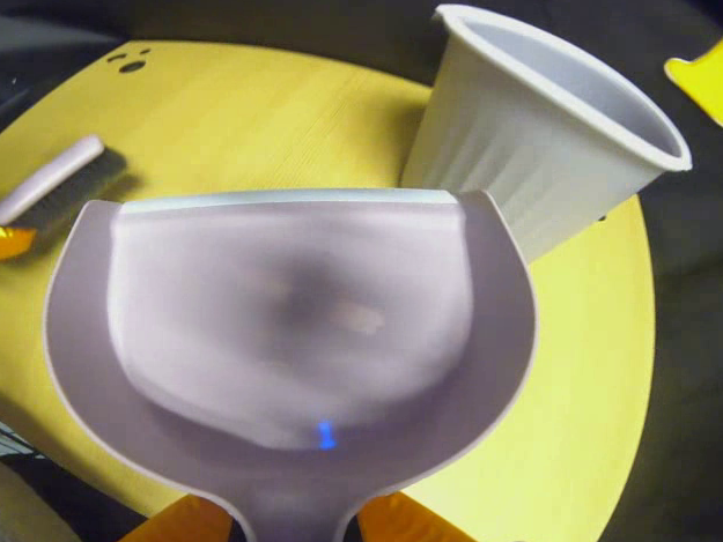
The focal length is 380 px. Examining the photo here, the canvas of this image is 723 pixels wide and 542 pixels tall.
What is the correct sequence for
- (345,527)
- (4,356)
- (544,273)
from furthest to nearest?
(544,273), (4,356), (345,527)

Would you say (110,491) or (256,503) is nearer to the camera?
(256,503)

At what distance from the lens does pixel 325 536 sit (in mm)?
81

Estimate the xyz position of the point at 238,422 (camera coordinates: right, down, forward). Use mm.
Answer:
(-51, 73, 139)

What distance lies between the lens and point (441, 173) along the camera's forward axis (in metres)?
0.311

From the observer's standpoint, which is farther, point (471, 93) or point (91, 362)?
point (471, 93)

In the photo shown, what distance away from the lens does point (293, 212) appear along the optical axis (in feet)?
0.557

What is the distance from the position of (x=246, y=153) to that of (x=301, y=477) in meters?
0.419

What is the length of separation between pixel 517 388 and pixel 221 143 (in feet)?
1.491

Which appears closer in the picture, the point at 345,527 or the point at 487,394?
the point at 345,527

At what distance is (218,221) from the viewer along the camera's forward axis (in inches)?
6.51

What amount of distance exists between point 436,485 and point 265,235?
282mm

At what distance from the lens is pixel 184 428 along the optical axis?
0.130 metres

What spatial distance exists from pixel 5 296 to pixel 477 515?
22.27 inches

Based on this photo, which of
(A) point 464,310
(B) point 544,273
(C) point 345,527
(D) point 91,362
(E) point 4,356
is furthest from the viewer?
(B) point 544,273

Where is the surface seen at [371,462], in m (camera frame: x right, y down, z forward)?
(0.007, 0.082, 0.124)

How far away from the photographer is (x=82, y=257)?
0.136 m

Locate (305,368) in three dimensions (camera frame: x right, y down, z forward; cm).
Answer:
(-2.4, 4.8, 15.5)

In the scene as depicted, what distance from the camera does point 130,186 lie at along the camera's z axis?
379mm

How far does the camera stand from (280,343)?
0.157 metres

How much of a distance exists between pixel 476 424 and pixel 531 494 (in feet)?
0.921

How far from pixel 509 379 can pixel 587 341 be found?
33.5cm

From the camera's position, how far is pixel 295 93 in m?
0.512
